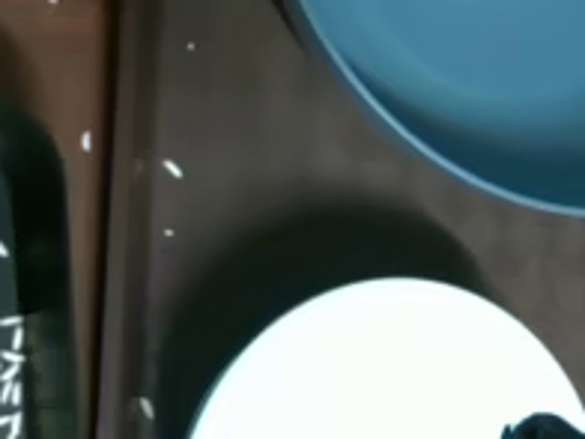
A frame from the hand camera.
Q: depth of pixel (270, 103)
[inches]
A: It's 11.8 in away.
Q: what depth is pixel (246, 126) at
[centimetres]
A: I'd estimate 29.7 cm.
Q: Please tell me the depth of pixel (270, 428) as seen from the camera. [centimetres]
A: 29.1 cm or so.
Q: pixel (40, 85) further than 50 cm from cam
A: No.
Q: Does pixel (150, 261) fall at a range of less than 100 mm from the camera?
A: No.
